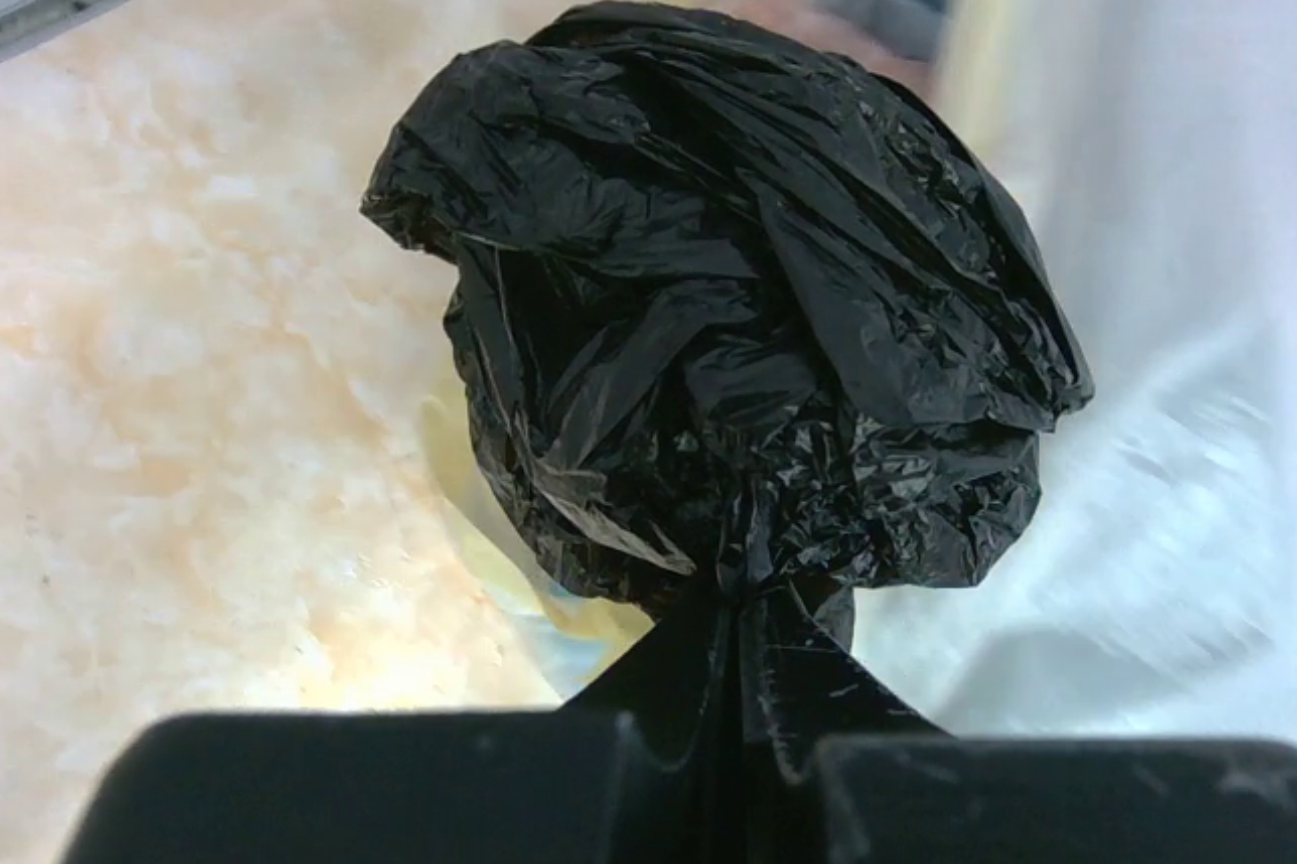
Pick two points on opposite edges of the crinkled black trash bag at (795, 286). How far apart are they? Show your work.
Physical size ≈ 9.3 cm
Edge pixels: (471, 435), (1006, 190)
Size in pixels = √((1006 − 471)² + (435 − 190)²) = 588 px
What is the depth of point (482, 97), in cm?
12.4
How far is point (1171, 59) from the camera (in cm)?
21.7
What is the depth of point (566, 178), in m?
0.12
